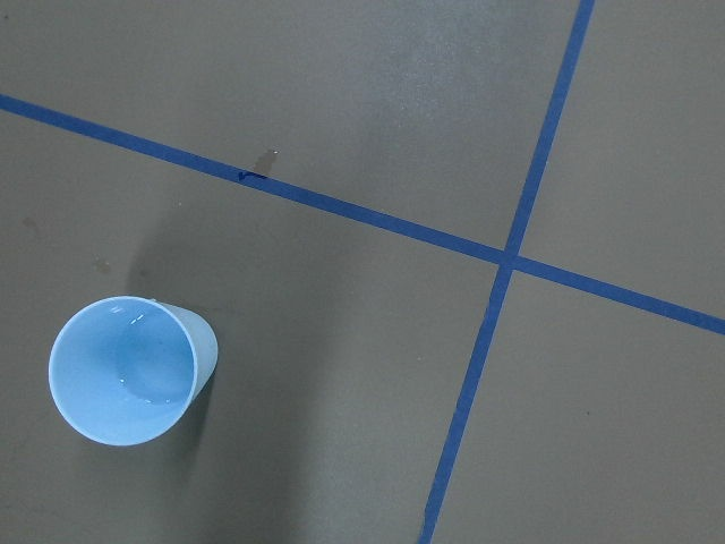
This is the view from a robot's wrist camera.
Query: Estimate the real-world distance between the point at x=28, y=93 and the point at x=308, y=78. Use a full sentence.
Result: The point at x=308, y=78 lies at a distance from the point at x=28, y=93 of about 7.5in.
Query: Estimate the camera's range to the point at x=308, y=78. Use a full sentence.
Result: The estimated depth of the point at x=308, y=78 from the camera is 14.0in.
Query: what is distance of the point at x=28, y=93 to the camera
Use a full sentence.
Result: The camera is separated from the point at x=28, y=93 by 13.9in.
Query: I'd like to know the distance between the point at x=134, y=65 and the point at x=259, y=68. Use a full sentence.
Result: The point at x=259, y=68 lies at a distance from the point at x=134, y=65 of about 3.4in.
Query: What distance is the point at x=259, y=68 from the camera at? Use a full sentence.
Result: From the look of it, the point at x=259, y=68 is 14.0in from the camera.
Query: Tell me the distance from the viewpoint to the point at x=549, y=302. Use a full sentence.
Result: The point at x=549, y=302 appears at a camera distance of 14.0in.
